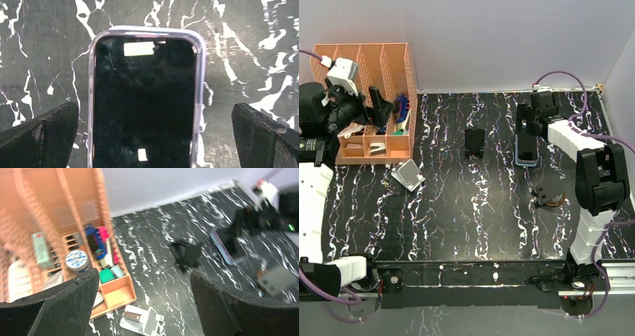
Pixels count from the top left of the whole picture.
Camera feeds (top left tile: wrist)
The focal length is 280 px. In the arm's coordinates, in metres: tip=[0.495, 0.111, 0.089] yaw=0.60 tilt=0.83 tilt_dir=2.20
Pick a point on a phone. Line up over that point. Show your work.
Phone: pixel (143, 130)
Where the gripper would land: (158, 99)
Offset right in the picture ≈ -0.010 m
Offset up in the picture ≈ -0.022 m
Picture right, in the arm's axes = (cos(yaw), sin(yaw)) = (cos(0.60), sin(0.60)) = (0.825, 0.565)
Picture up, in the arm's axes = (-sin(yaw), cos(yaw)) = (-0.565, 0.825)
Move = offset right × picture right + offset up × picture up = -0.010 × (0.825, 0.565) + (-0.022) × (-0.565, 0.825) = (0.004, -0.024) m
Target = tip + move = (0.495, 0.111) + (0.004, -0.024) = (0.499, 0.087) m
Distance to move = √(0.004² + (-0.024)²) = 0.024 m
Lined up before the move (within 0.02 m)? 0.024 ≥ 0.02, so no
